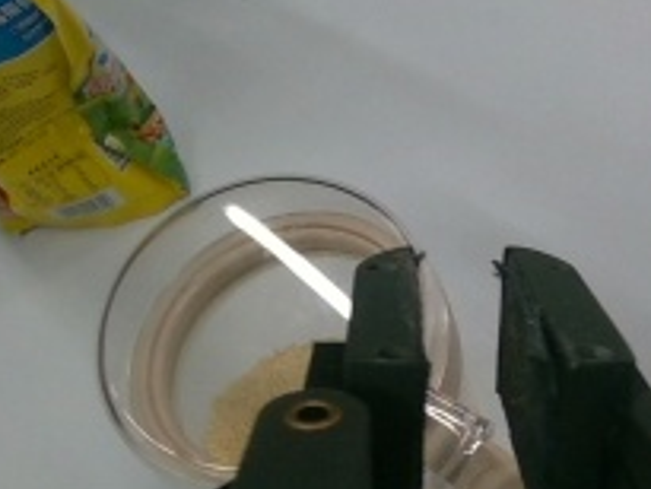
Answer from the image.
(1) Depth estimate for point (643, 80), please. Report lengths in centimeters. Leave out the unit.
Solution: 29.8
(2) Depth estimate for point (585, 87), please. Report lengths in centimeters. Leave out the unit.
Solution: 30.6
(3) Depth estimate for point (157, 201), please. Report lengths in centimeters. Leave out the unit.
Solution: 33.3
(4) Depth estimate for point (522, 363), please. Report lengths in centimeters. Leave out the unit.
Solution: 9.0
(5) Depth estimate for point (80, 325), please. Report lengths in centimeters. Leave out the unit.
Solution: 31.3
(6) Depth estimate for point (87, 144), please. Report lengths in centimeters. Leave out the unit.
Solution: 30.4
